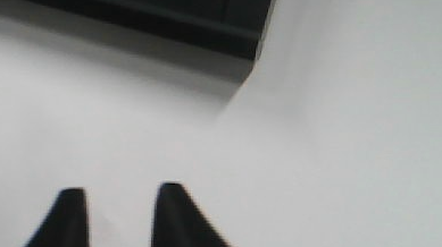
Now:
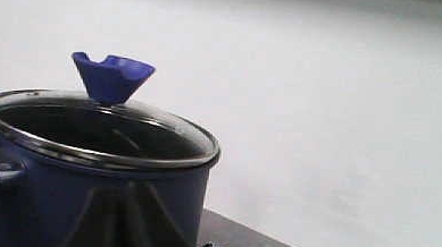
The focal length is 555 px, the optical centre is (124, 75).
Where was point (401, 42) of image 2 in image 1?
[143, 99]
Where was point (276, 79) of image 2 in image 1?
[36, 127]
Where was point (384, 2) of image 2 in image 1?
[131, 63]
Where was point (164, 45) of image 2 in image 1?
out of view
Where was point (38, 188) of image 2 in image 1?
out of view
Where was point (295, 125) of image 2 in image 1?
[52, 171]
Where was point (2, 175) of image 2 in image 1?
out of view
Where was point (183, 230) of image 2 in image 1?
out of view
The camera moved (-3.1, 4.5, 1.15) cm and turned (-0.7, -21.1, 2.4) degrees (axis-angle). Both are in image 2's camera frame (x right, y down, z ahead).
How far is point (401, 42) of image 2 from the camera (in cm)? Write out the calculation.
Match in image 1: (143, 99)
Lens distortion: small
Corrected for the turn = (143, 99) rotated by (0.7, 21.1, -2.4) degrees = (361, 88)
Disparity in y = 88 − 42 = 46 px
Pixels from centre = 88 − 75 = 13 px
Depth = (focal length × move down − pixels from centre × move ahead) ÷ disparity = (555 × 4.5 − 13 × 1.15) ÷ 46 = (2497.5 − 14.95) ÷ 46 = 2482.55 ÷ 46 = 54.0 cm
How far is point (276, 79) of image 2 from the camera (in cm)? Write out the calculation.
Match in image 1: (36, 127)
Lens distortion: small
Corrected for the turn = (36, 127) rotated by (0.7, 21.1, -2.4) degrees = (245, 120)
Disparity in y = 120 − 79 = 41 px
Pixels from centre = 120 − 75 = 45 px
Depth = (focal length × move down − pixels from centre × move ahead) ÷ disparity = (555 × 4.5 − 45 × 1.15) ÷ 41 = (2497.5 − 51.75) ÷ 41 = 2445.75 ÷ 41 = 59.7 cm
